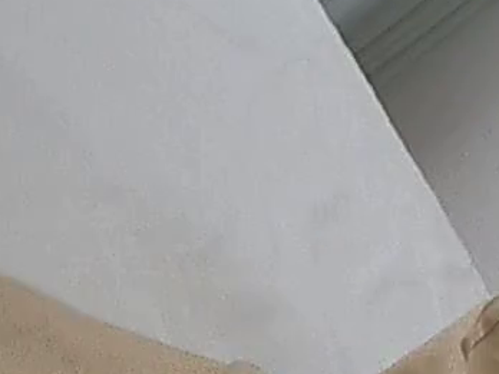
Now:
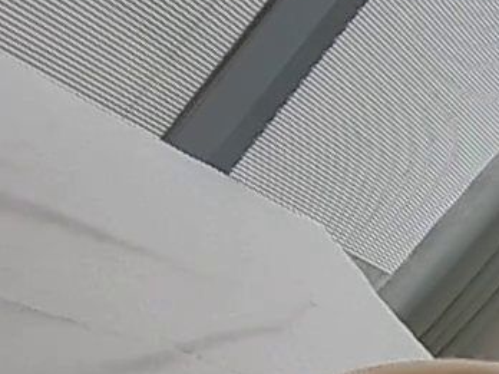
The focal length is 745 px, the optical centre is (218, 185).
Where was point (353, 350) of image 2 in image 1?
[276, 21]
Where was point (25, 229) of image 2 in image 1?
out of view
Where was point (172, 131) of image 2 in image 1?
out of view
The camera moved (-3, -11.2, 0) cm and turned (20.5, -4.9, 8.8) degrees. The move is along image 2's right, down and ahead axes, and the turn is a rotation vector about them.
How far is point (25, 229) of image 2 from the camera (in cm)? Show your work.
In image 1: out of view, so can't triangulate
Estimated depth ≈ 67.1 cm
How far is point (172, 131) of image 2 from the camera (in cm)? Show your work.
In image 1: out of view, so can't triangulate
Estimated depth ≈ 162.6 cm
